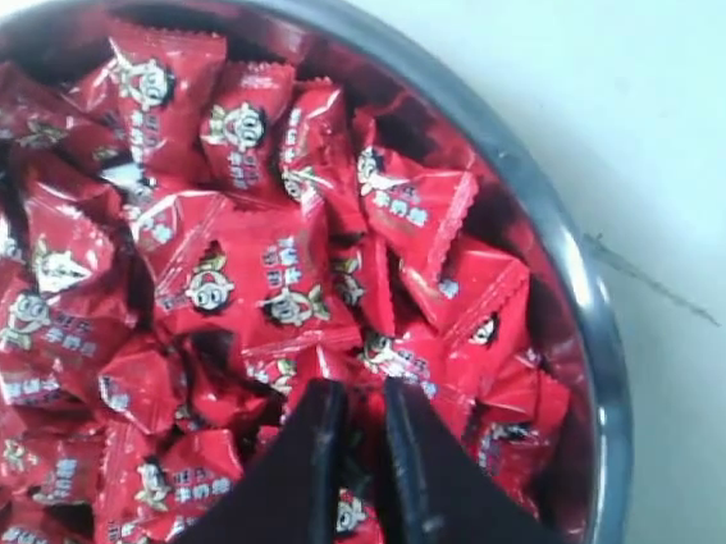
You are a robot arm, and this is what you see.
Check whether the distance from the camera to point (398, 375) exceeds 10 cm. yep
Check: point (337, 186) nearer than 7 cm to camera? nope
What is the true 3D distance from point (402, 275) to point (337, 186)? I need it in cm. 2.9 cm
How far off is point (713, 508) from whoever took this picture? I need it in cm. 17.8 cm
How far does the camera sit from point (402, 275)? I need it in cm. 16.6 cm
Which is at less depth: point (208, 410) or point (565, 366)? point (565, 366)
